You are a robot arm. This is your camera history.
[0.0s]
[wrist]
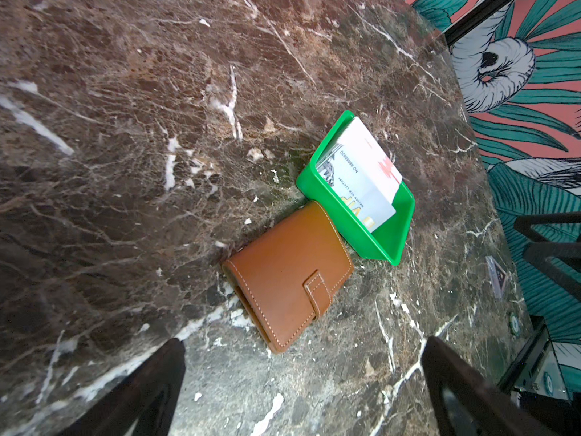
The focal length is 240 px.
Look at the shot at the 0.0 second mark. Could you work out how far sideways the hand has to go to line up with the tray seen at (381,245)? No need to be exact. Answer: right 87 mm
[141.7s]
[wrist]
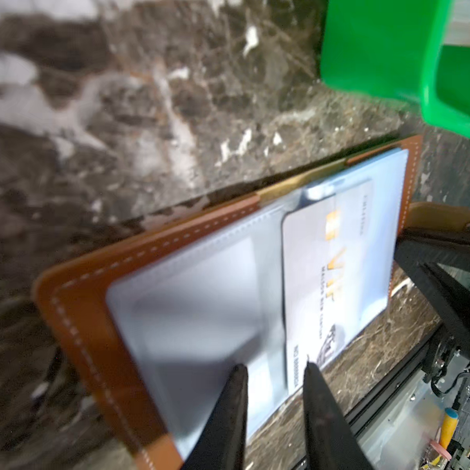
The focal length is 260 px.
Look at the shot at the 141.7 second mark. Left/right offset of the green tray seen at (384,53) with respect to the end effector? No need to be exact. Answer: right 29 mm
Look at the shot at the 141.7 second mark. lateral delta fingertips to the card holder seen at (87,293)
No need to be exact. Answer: left 43 mm
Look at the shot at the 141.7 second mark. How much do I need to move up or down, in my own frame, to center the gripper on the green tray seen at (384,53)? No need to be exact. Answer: up 94 mm
